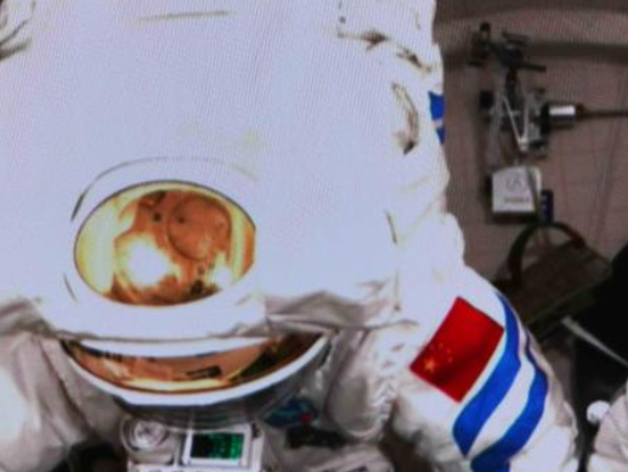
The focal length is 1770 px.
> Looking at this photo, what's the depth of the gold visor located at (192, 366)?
Looks like 75.4 inches.
